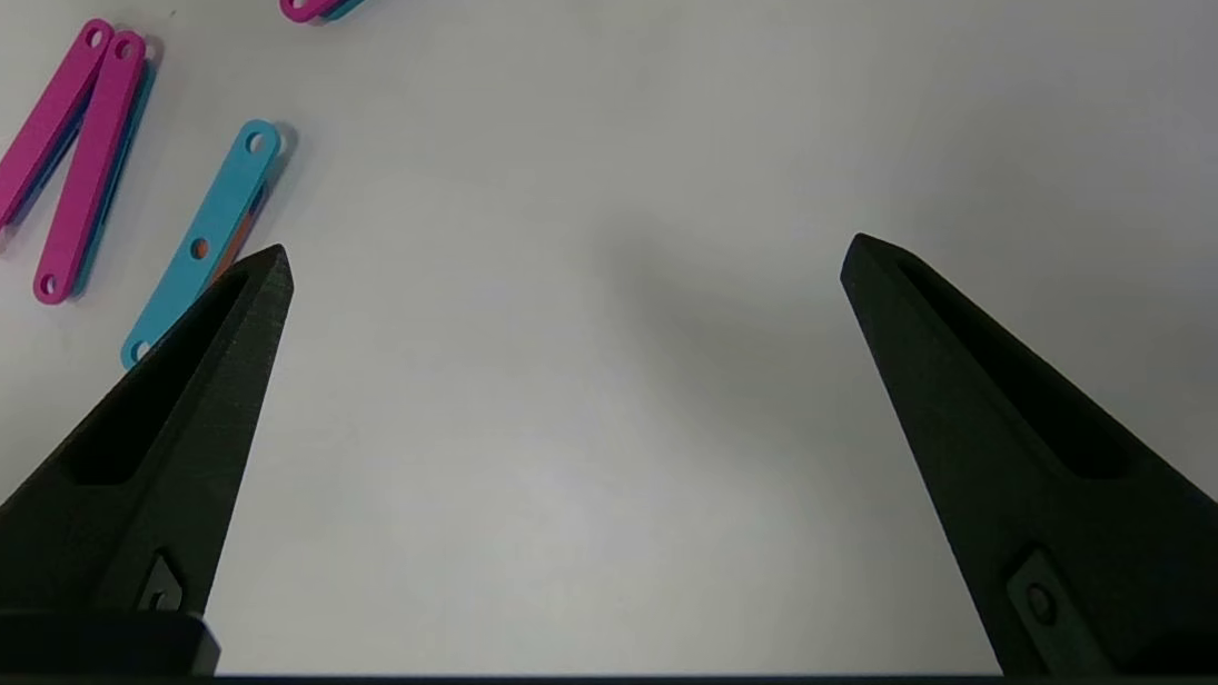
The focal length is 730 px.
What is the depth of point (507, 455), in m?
0.262
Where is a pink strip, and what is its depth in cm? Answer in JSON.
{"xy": [92, 160], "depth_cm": 32.5}
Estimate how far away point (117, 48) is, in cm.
33.0
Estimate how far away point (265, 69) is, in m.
0.318
